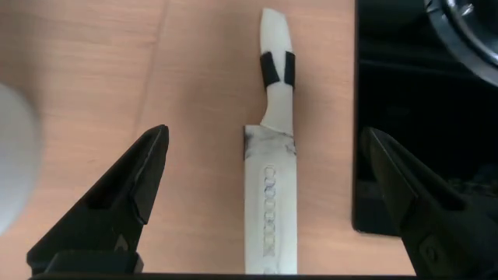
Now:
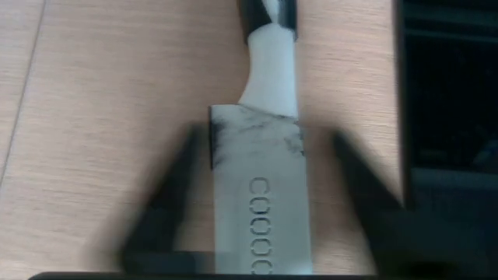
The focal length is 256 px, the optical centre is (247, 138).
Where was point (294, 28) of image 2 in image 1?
[293, 84]
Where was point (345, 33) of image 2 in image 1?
[328, 84]
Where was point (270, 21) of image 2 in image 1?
[279, 80]
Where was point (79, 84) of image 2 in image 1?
[165, 109]
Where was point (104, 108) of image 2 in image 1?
[179, 124]
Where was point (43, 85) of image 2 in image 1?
[144, 109]
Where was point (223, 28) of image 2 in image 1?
[251, 78]
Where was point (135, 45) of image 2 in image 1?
[198, 87]
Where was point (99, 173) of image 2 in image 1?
[175, 162]
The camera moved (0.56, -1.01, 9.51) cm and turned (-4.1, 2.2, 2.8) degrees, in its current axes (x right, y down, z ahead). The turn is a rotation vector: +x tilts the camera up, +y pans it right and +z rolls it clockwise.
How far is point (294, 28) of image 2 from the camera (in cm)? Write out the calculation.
Same point in image 1: (293, 84)
Lens distortion: small
Without the rotation = (293, 84) rotated by (4.1, -2.2, -2.8) degrees = (280, 63)
Shift in y = 63 - 28 = 35 px
Pixels from centre = 63 - 138 = -75 px
Depth = (focal length × move down - pixels from centre × move ahead) / shift = (256 × (-1.01) - (-75) × 9.51) / 35 = (-258.56 - (-713.25)) / 35 = 454.69 / 35 = 13.0 cm
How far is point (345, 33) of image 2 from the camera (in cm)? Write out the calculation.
Same point in image 1: (328, 84)
Lens distortion: small
Without the rotation = (328, 84) rotated by (4.1, -2.2, -2.8) degrees = (315, 62)
Shift in x = 315 - 345 = -30 px
Pixels from centre = 315 - 247 = 68 px
Depth = (focal length × move right - pixels from centre × move ahead) / shift = (256 × 0.56 - 68 × 9.51) / (-30) = (143.36 - 646.68) / (-30) = -503.32 / (-30) = 16.8 cm
